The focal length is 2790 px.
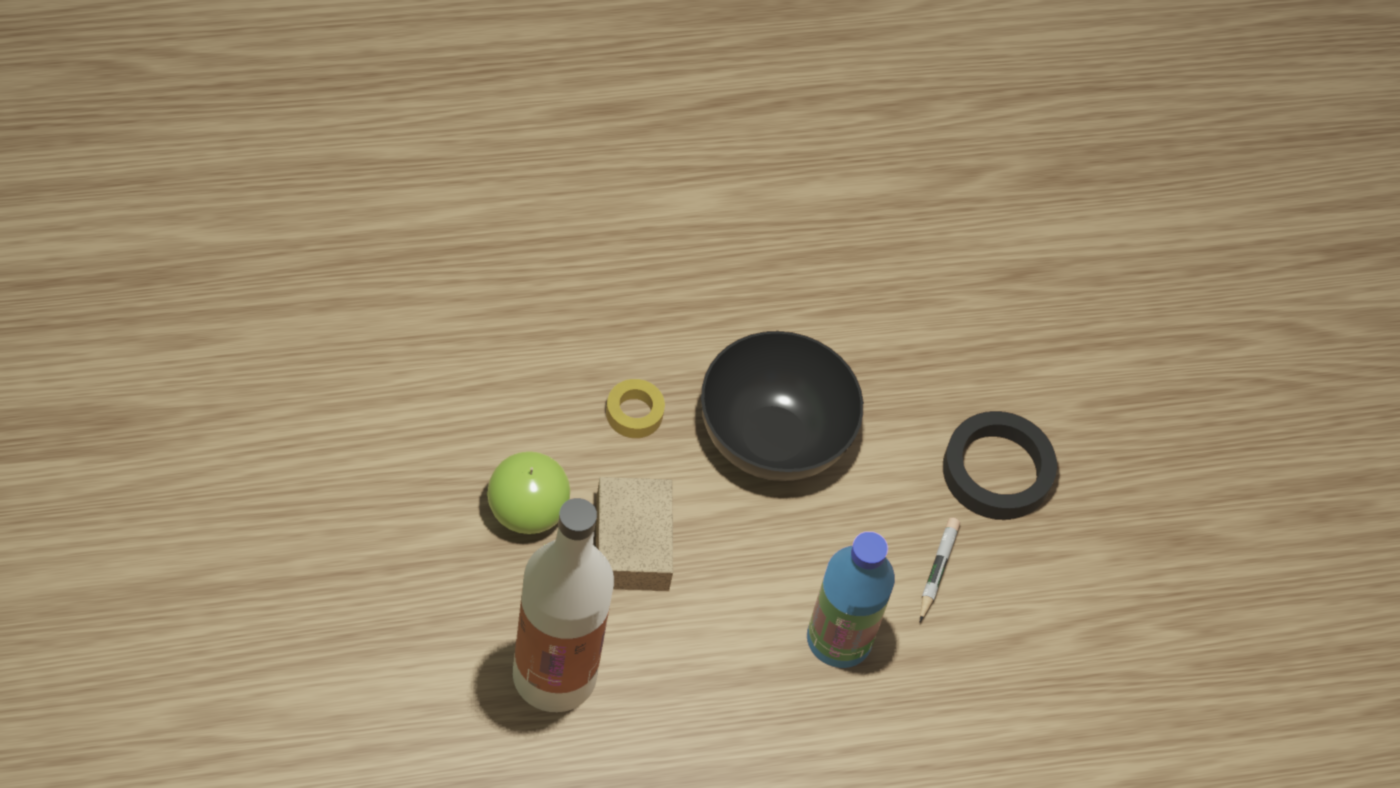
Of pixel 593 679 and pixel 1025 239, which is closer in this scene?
pixel 593 679

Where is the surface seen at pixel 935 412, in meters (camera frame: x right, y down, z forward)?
(0.227, 0.018, 2.687)

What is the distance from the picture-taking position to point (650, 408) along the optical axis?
8.702 ft

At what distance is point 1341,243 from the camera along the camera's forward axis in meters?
2.843

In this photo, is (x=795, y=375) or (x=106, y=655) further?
(x=795, y=375)

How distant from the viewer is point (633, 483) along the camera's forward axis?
256.6cm

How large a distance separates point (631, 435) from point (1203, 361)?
1.899 ft

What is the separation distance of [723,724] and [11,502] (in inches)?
26.67

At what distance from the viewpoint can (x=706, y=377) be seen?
2602 mm

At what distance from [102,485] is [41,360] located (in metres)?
0.148

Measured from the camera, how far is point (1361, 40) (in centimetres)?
298.5

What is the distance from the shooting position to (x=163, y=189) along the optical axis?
272.4cm

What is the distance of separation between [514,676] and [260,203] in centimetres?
56.7

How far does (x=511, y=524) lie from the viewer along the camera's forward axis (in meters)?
2.534

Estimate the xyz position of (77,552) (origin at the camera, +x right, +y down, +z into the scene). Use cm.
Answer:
(-56.2, 14.3, 251.3)

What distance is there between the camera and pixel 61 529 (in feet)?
8.279
